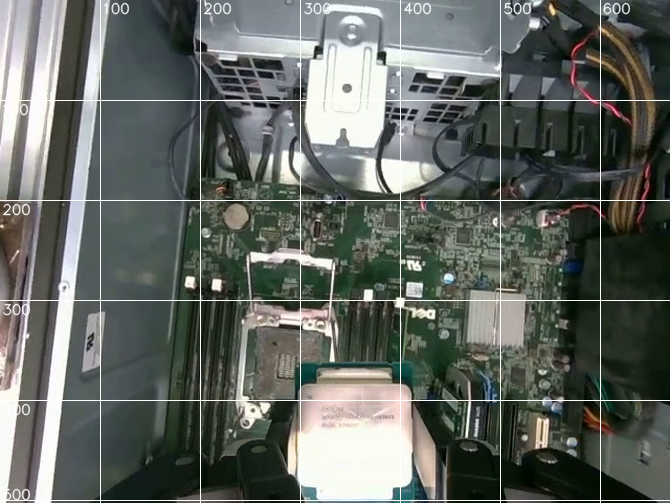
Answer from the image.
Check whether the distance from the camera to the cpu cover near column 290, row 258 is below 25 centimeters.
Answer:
Nope
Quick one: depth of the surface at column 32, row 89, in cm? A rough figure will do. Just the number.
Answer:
36
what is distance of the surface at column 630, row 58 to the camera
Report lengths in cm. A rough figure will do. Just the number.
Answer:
24
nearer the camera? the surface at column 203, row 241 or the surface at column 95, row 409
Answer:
surface at column 95, row 409
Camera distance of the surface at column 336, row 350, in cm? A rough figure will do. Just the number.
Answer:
32
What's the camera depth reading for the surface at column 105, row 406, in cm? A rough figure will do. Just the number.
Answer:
24
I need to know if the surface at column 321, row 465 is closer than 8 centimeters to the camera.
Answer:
Nope
